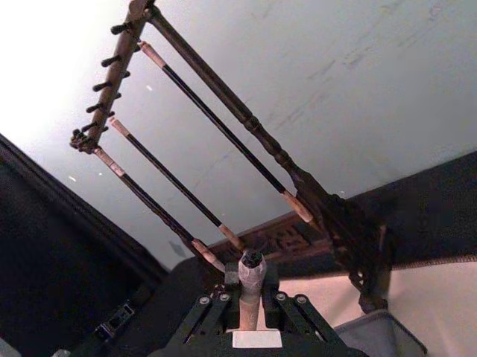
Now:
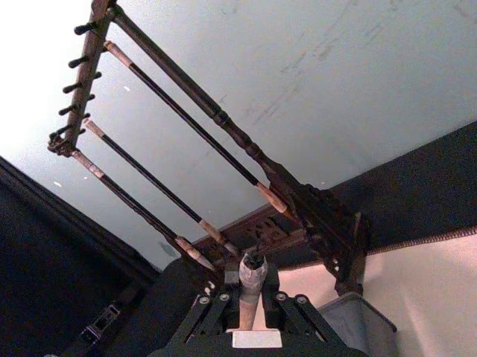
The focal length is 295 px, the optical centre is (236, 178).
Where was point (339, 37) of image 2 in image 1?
[372, 46]
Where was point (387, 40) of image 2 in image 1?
[423, 51]
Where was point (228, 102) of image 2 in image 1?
[251, 106]
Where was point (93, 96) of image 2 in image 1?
[119, 95]
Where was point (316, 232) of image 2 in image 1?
[342, 244]
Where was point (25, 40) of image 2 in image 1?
[53, 37]
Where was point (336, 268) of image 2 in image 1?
[361, 282]
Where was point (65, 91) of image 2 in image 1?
[94, 89]
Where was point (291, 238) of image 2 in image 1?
[312, 247]
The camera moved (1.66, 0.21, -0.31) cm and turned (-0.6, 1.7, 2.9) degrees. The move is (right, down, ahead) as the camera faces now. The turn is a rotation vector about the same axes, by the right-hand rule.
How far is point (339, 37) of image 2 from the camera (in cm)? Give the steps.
Same point in image 1: (372, 46)
Lens distortion: small
With the camera's turn undone = (372, 46) rotated by (0.6, -1.7, -2.9) degrees = (355, 38)
Shift in x = 355 - 339 = 16 px
Pixels from centre = 355 - 236 = 119 px
Depth = (focal length × move right - pixels from centre × move ahead) / shift = (295 × 1.66 - 119 × (-0.31)) / 16 = (489.7 - (-36.89)) / 16 = 526.59 / 16 = 32.9 cm
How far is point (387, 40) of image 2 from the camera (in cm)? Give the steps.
Same point in image 1: (423, 51)
Lens distortion: small
With the camera's turn undone = (423, 51) rotated by (0.6, -1.7, -2.9) degrees = (405, 41)
Shift in x = 405 - 387 = 18 px
Pixels from centre = 405 - 236 = 169 px
Depth = (focal length × move right - pixels from centre × move ahead) / shift = (295 × 1.66 - 169 × (-0.31)) / 18 = (489.7 - (-52.39)) / 18 = 542.09 / 18 = 30.1 cm
